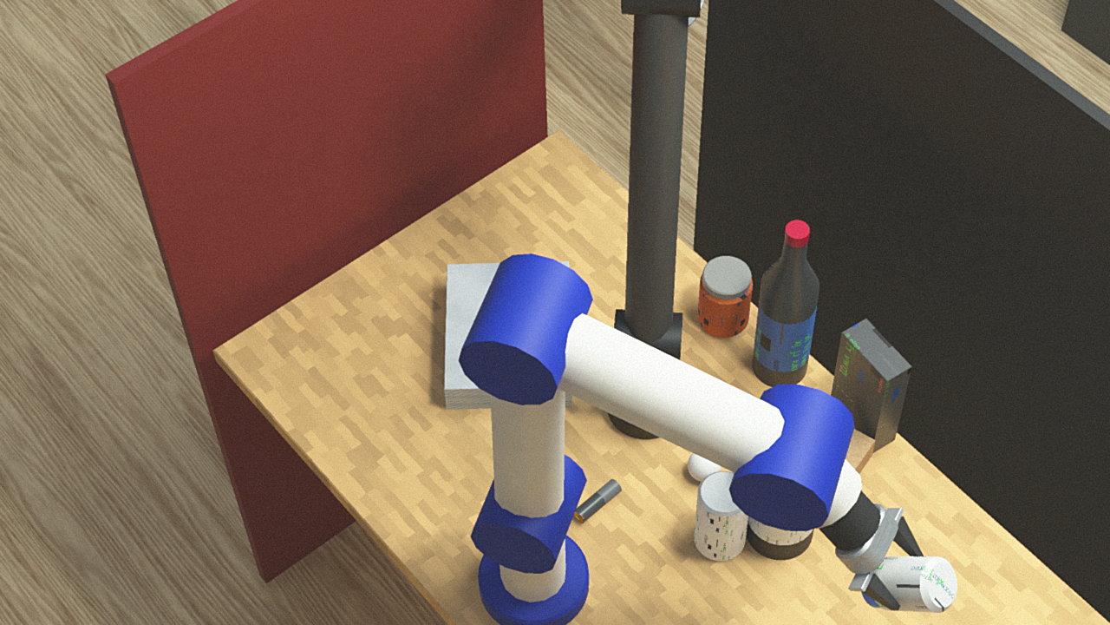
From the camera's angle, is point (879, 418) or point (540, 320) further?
point (879, 418)

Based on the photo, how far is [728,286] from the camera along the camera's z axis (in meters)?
2.565

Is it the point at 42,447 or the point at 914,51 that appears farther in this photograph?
the point at 42,447

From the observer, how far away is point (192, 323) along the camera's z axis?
104.30 inches

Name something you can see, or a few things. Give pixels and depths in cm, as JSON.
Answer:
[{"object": "bottle", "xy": [786, 312], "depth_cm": 244.9}, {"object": "can", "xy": [719, 519], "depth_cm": 234.6}]

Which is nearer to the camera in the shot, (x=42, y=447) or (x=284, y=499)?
(x=284, y=499)

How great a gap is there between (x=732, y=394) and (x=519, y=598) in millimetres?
533

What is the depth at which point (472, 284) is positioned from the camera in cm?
264.3

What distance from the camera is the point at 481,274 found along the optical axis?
2653 millimetres

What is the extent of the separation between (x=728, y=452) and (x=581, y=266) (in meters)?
0.794

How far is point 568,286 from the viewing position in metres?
1.940

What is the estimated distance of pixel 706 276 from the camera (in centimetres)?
257.6

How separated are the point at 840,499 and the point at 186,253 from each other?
39.45 inches

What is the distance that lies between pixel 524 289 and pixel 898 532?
518 mm

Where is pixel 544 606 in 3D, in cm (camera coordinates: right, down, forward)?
(-1.4, 36.7, 236.4)

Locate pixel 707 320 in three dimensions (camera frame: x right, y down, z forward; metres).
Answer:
(0.211, 0.011, 2.620)

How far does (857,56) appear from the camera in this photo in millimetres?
2706

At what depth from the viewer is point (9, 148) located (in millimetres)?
3861
